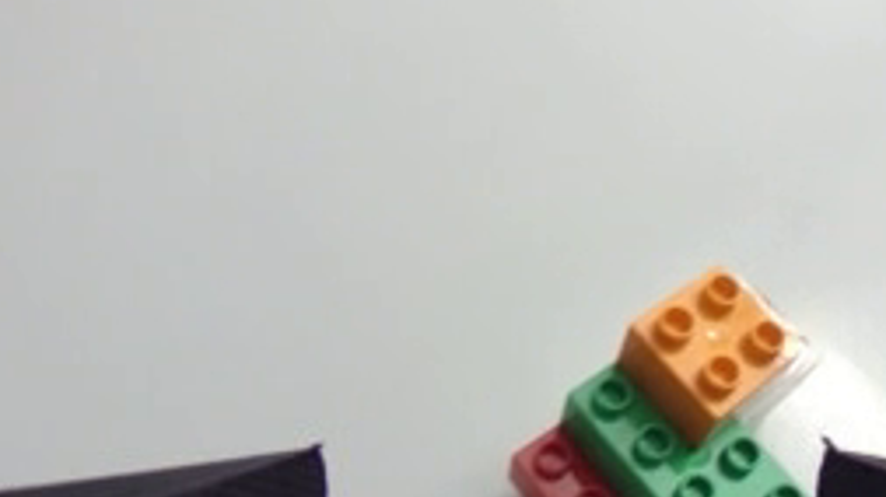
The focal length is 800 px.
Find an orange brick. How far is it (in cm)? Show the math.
Pixel: (709, 341)
Opposite edges: (648, 398), (762, 299)
Apparent size = sqrt((762 - 648)^2 + (398 - 299)^2) = 151 px
Real size ≈ 3.7 cm
Distance = focal length * real size / apparent size = 800 * 3.7 / 151 = 19.6 cm
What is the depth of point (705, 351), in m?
0.185
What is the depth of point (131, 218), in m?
0.274
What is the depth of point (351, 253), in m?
0.278
